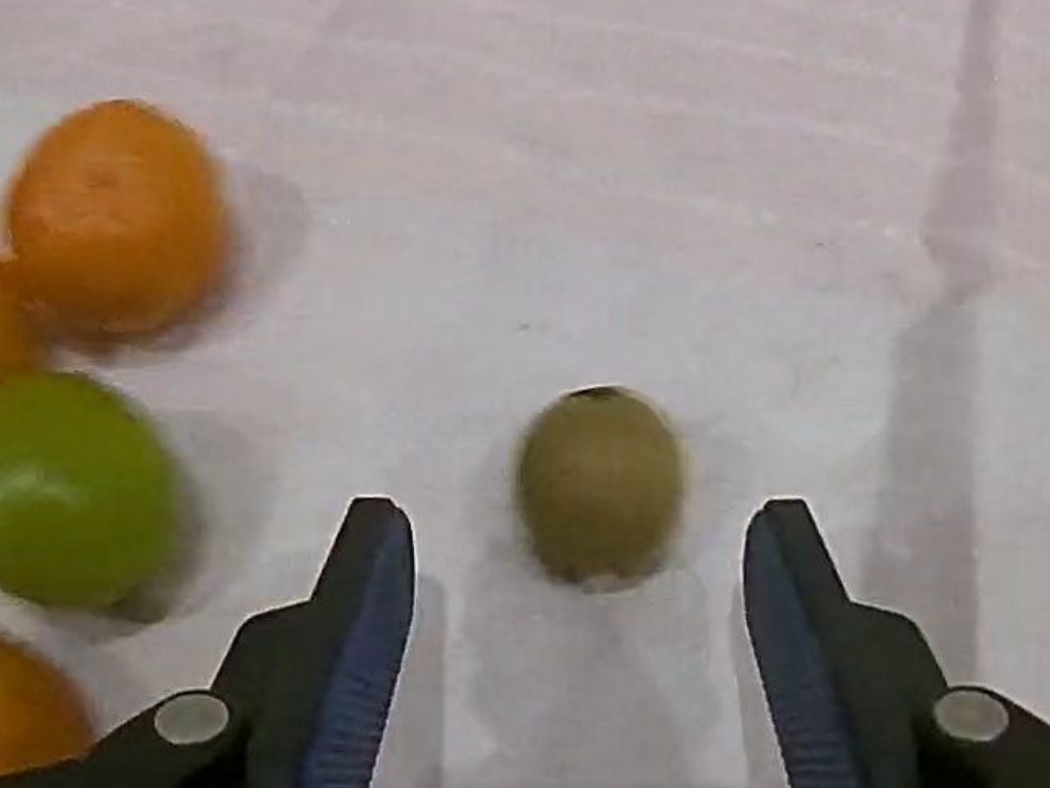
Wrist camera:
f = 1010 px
If you traced a finger across the picture starting from its left side, would it hit the kiwi after the green fruit at (57, 488)? Yes
If I put my fingers on the left side of the green fruit at (57, 488), from the camera's view, are they between the green fruit at (57, 488) and the kiwi? No
